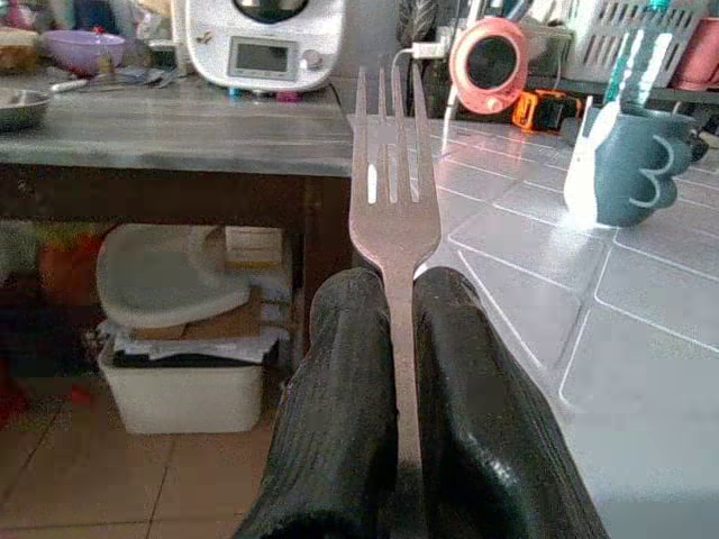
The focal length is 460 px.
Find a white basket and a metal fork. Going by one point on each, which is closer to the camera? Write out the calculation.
White basket: at (161, 401), depth ≈ 95.8 cm
Metal fork: at (396, 235), depth ≈ 11.5 cm
Depths: 11.5 < 95.8
Answer: metal fork
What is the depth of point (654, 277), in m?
0.30
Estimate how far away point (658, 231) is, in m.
0.38
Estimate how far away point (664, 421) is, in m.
0.18
